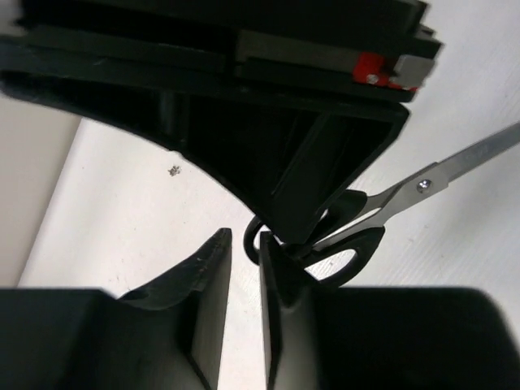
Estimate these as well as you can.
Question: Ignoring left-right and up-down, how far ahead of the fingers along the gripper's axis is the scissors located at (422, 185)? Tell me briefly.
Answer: About 1.2 centimeters.

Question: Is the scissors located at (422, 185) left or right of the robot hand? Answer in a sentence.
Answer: Pretty sure it's right.

